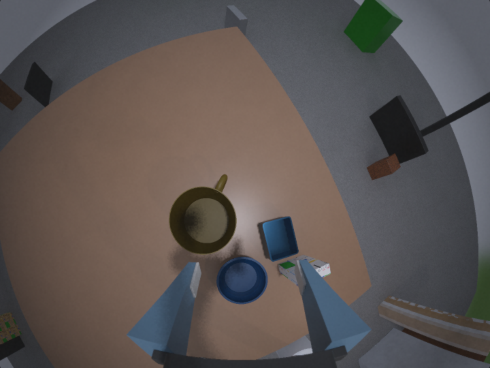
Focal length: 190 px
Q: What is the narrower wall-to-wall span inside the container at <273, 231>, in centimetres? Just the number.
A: 5.0
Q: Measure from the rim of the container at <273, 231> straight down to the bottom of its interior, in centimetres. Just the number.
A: 3.6
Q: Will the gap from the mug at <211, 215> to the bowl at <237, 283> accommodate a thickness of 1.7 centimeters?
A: yes
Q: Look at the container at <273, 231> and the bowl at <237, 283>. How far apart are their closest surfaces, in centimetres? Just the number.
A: 1.7
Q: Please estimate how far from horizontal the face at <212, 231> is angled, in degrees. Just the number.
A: 0
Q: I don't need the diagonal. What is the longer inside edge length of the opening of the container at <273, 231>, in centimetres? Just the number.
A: 6.7
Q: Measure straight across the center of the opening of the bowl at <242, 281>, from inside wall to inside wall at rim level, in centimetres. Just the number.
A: 8.5
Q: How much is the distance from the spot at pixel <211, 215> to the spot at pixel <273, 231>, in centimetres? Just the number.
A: 12.2
